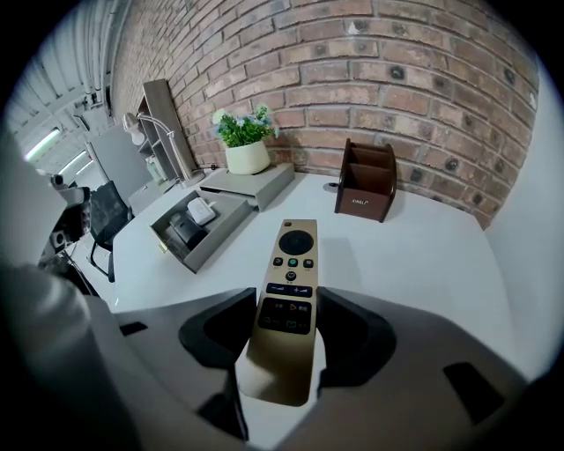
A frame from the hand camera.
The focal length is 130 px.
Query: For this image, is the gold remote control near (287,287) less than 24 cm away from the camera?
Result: Yes.
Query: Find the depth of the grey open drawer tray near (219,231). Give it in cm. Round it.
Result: 24 cm.
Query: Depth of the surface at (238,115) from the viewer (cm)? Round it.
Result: 38 cm.
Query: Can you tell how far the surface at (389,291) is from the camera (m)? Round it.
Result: 0.15 m.
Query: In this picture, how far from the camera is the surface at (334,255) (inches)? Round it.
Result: 8 in.
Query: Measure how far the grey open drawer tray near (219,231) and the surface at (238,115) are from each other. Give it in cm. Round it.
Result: 43 cm.
